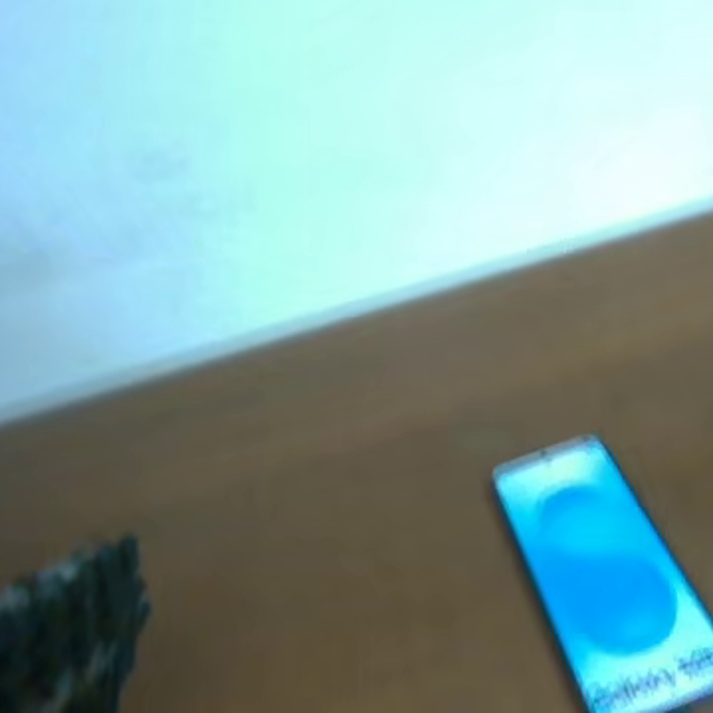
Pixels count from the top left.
Aligning the claw with the phone at x=648, y=652 in the end effector's frame takes ten centimetres right and twenty centimetres down.
Ignoring sideways offset, the phone at x=648, y=652 is ahead of the fingertips along the approach axis by fifteen centimetres.
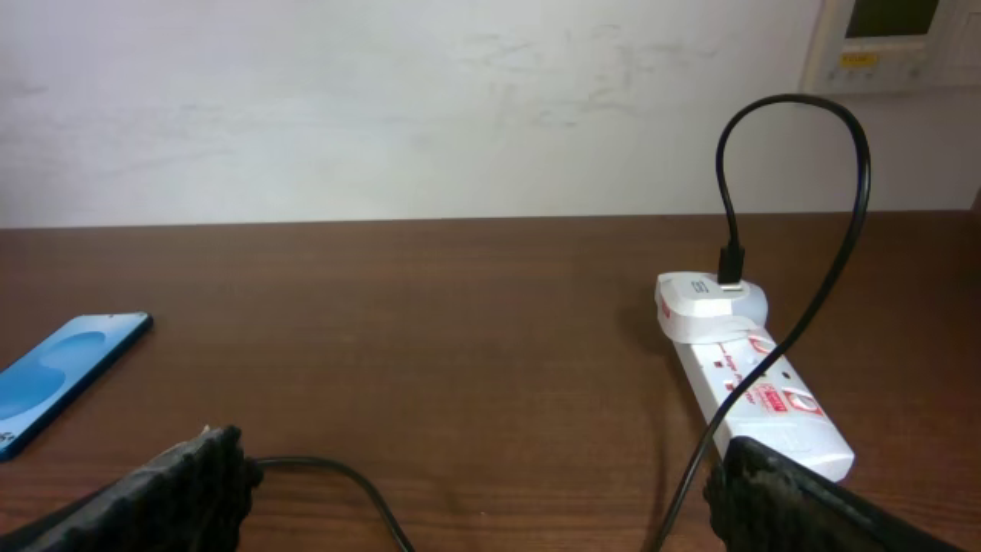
Ignoring sideways offset, the phone at x=42, y=382 is ahead of the fingertips along the approach axis by twenty-three centimetres.
